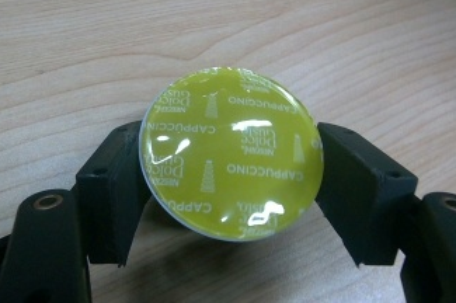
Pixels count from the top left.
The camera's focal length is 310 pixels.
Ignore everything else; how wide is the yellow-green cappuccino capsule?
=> Roughly 4.7 centimetres.
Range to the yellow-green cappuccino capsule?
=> 7.7 centimetres or so.
